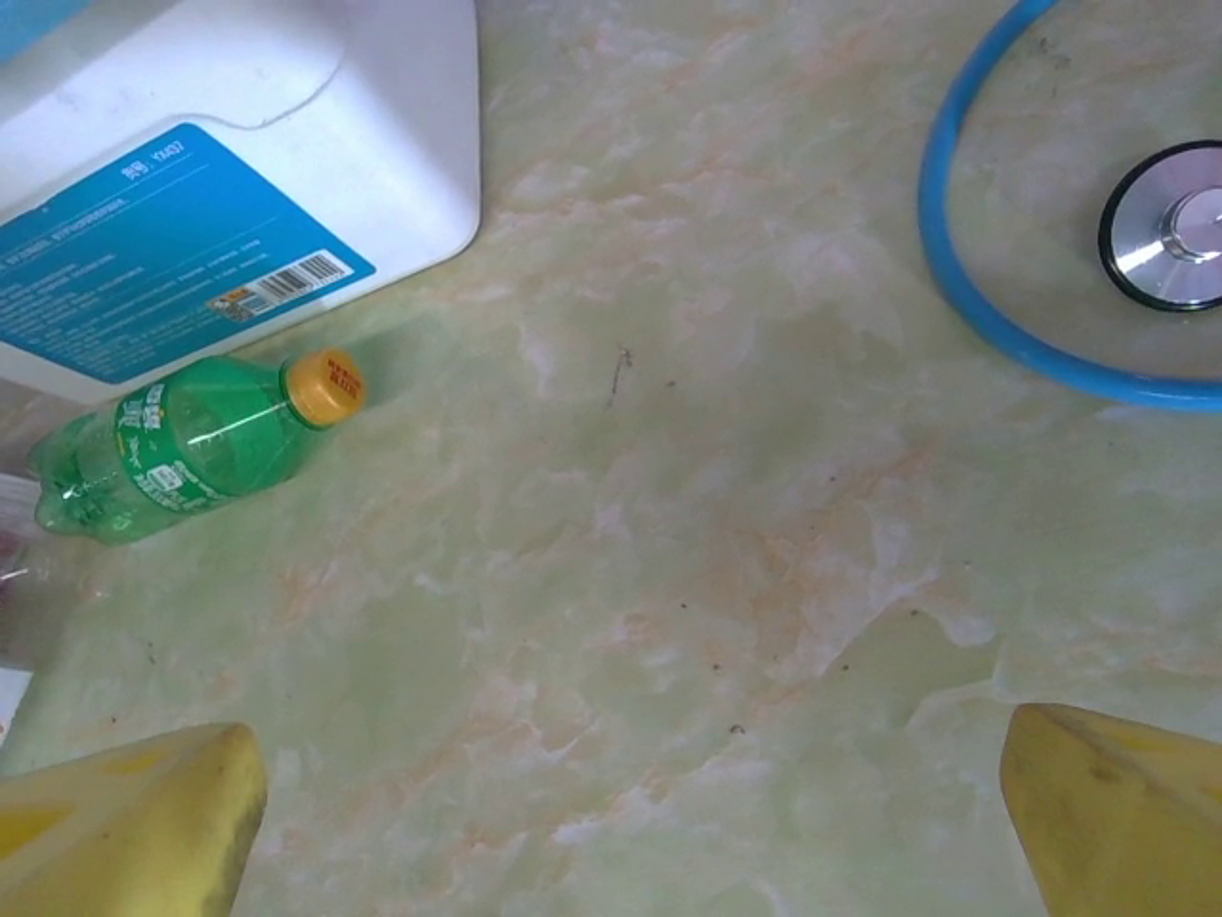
Would turning the camera to the right make the green bottle at (226, 428) drift toward the edge of the frame? -> Yes
If you read the image row by row starting at the bottom edge, which of the green bottle at (226, 428) or the metal disc comes up first? -> The green bottle
Suppose the green bottle at (226, 428) stays put and the metal disc gets nudged away from it. Seen from the camera, does the metal disc slide left or right? -> Right
Scanning the photo bottom row first and moving up, which gets encountered earlier, the green bottle at (226, 428) or the metal disc? -> The green bottle
